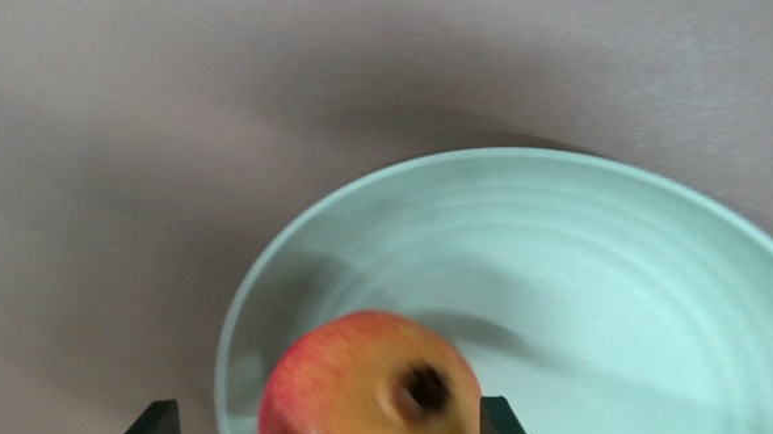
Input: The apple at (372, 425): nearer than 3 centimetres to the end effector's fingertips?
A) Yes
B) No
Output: A
